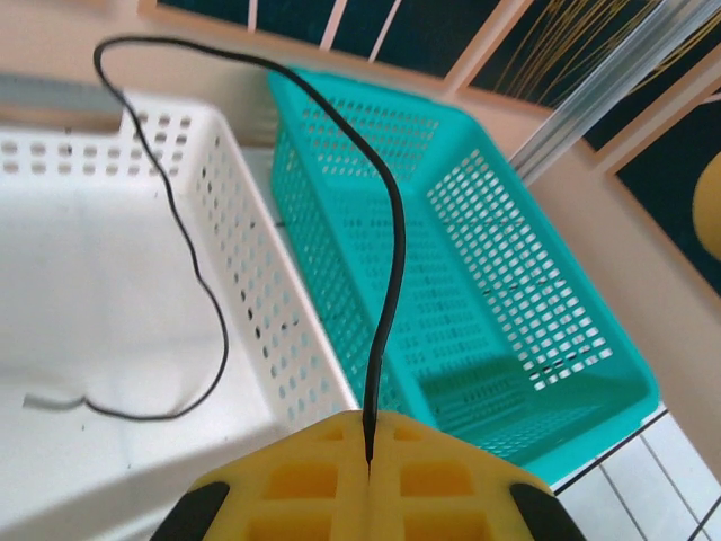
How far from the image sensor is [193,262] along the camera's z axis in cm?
33.4

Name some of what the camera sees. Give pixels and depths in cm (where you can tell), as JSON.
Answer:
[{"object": "teal basket", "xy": [507, 282], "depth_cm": 45.5}, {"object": "black cable", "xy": [399, 242]}]

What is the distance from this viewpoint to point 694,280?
0.576 meters

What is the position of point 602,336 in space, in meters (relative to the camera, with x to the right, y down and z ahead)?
(0.217, 0.056, 0.393)

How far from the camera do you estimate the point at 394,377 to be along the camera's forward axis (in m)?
0.242

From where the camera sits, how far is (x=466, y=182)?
495 millimetres

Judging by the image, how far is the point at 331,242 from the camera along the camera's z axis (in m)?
0.284

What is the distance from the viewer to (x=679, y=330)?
0.592 m

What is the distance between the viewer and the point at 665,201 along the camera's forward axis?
595mm

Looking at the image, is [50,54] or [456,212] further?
[456,212]

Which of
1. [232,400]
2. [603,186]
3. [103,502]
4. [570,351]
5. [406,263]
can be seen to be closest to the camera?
[103,502]

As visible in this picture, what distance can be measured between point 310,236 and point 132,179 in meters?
0.141

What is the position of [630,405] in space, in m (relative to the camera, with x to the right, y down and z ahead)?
(0.206, 0.100, 0.334)

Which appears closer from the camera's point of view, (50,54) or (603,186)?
(50,54)

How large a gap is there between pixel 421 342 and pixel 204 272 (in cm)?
19.9

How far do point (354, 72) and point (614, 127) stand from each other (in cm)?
42.1

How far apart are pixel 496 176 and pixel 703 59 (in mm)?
337

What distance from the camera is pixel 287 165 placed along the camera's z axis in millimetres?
353
